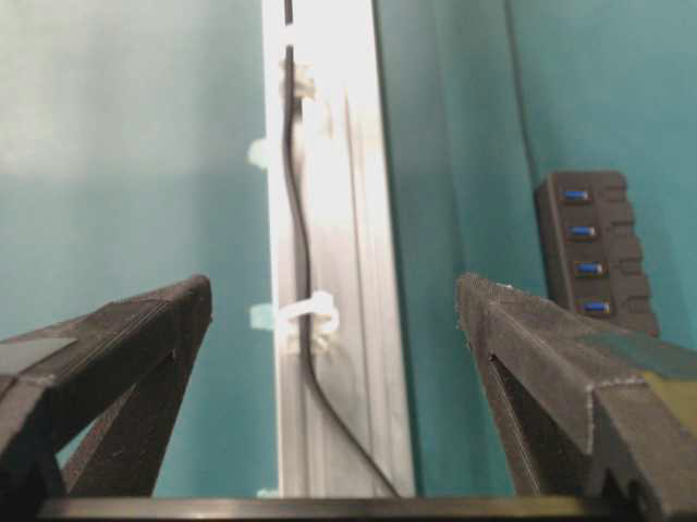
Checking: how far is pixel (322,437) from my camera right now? 33.2 centimetres.
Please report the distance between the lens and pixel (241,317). 36.7 centimetres.
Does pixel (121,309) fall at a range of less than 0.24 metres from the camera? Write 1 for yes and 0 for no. 1
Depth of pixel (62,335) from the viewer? 10.4 centimetres.
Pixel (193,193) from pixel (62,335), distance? 29.3 centimetres.
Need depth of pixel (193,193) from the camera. 38.9 centimetres.
